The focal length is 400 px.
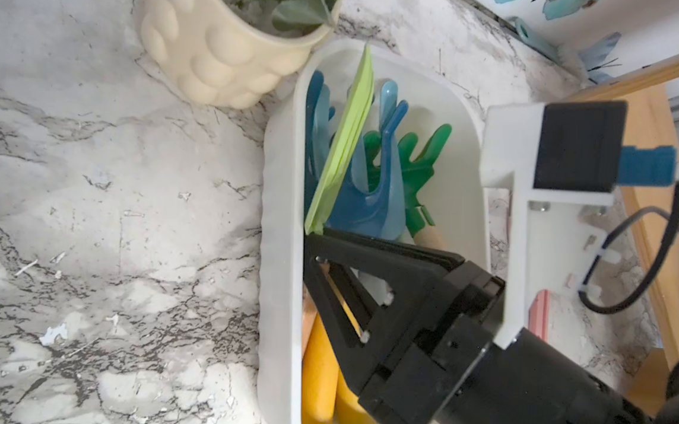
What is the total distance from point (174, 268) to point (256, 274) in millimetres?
54

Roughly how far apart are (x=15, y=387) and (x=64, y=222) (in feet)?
0.259

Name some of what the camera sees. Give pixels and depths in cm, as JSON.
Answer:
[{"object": "cream plant pot", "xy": [213, 40], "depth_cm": 18.7}]

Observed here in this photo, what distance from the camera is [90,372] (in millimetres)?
187

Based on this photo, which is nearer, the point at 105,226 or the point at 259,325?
the point at 105,226

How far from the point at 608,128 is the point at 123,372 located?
23.4cm

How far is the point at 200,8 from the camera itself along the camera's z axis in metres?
0.177

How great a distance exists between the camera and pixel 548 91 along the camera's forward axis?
0.545 meters

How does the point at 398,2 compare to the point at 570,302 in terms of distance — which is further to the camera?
the point at 570,302

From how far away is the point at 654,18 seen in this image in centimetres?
55.2

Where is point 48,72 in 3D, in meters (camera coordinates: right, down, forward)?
(-0.155, -0.070, 0.194)

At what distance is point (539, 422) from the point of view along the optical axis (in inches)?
5.80

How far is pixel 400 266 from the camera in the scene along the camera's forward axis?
17.7cm

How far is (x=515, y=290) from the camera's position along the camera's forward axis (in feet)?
0.470

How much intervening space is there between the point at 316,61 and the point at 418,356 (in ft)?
0.513

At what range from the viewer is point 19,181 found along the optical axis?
0.587 feet

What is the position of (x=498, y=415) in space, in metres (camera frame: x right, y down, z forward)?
(0.055, 0.068, 0.149)
